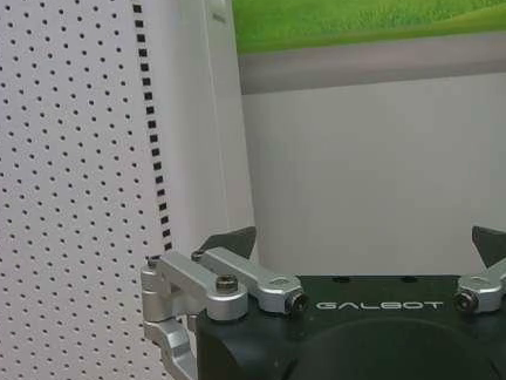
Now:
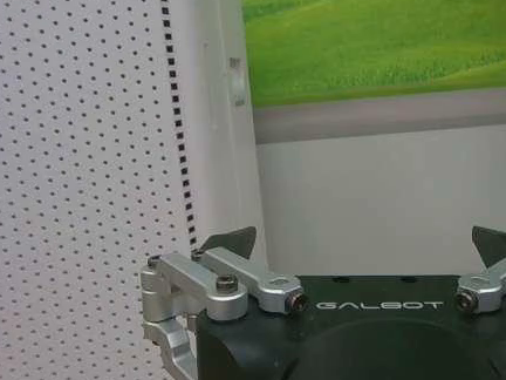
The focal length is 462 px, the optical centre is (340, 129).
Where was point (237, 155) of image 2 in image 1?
[213, 71]
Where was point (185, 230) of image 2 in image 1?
[144, 134]
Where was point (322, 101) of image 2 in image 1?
[316, 46]
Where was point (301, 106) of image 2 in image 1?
[293, 52]
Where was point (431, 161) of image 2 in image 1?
[435, 112]
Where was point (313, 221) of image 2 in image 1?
[306, 179]
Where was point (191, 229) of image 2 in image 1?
[151, 135]
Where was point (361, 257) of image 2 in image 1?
[359, 219]
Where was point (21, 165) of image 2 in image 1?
out of view
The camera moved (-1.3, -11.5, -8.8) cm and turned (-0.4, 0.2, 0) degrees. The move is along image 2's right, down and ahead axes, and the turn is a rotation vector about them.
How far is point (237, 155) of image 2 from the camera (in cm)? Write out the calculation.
In image 1: (213, 71)
Lens distortion: small
Corrected for the turn = (213, 71) rotated by (0.4, -0.2, 0) degrees = (211, 68)
Parallax in y = 68 - 155 = -87 px
Pixels from centre = 68 - 129 = -61 px
Depth = (focal length * move down - pixels from centre * move ahead) / parallax = (462 * (-11.5) - (-61) * (-8.8)) / (-87) = (-5313 - 536.8) / (-87) = -5849.8 / (-87) = 67.2 cm
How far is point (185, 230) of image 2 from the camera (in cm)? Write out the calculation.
In image 1: (144, 134)
Lens distortion: small
Corrected for the turn = (144, 134) rotated by (0.4, -0.2, 0) degrees = (142, 131)
Parallax in y = 131 - 230 = -99 px
Pixels from centre = 131 - 129 = 2 px
Depth = (focal length * move down - pixels from centre * move ahead) / parallax = (462 * (-11.5) - 2 * (-8.8)) / (-99) = (-5313 - (-17.6)) / (-99) = -5295.4 / (-99) = 53.5 cm
